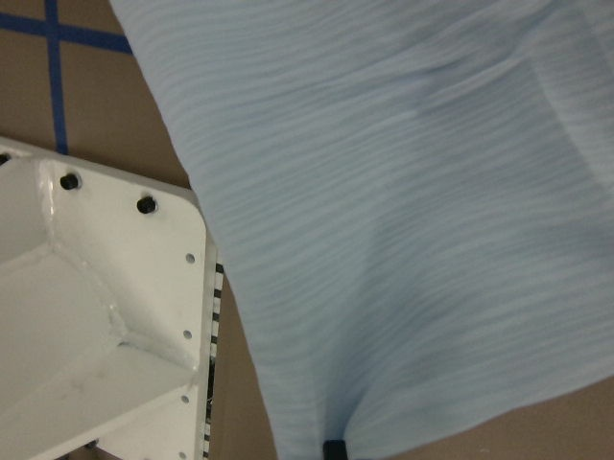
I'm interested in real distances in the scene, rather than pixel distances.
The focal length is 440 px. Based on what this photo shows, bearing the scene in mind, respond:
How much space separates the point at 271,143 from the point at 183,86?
0.174 ft

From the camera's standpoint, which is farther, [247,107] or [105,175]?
[105,175]

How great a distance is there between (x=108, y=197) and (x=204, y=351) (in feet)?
0.399

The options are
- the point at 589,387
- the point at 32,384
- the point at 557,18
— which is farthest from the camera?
the point at 32,384

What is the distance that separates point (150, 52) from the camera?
22.5 centimetres

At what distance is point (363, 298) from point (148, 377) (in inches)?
7.05

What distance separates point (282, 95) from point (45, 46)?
16.5cm

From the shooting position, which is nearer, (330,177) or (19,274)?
(330,177)

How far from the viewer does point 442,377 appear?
0.648 feet

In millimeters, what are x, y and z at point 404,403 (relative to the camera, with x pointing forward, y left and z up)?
(194, -42, -77)

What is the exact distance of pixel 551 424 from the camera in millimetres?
242

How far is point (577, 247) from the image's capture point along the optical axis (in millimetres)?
200

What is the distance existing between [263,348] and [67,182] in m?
0.175

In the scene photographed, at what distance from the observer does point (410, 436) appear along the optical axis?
19.2 centimetres

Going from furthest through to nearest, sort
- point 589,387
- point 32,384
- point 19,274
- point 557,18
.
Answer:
point 19,274 > point 32,384 > point 589,387 > point 557,18

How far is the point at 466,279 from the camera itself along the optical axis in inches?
8.07

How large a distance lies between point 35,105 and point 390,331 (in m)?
0.265

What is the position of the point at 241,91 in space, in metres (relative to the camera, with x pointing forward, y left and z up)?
(0.218, 0.033, 0.067)

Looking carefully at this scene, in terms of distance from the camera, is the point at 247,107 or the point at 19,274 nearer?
the point at 247,107

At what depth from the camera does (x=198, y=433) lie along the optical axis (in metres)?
0.340

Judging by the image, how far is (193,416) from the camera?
0.332m

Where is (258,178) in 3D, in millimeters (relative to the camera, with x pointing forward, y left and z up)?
(213, 24, 24)

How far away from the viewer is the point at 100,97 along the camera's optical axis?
0.270 metres
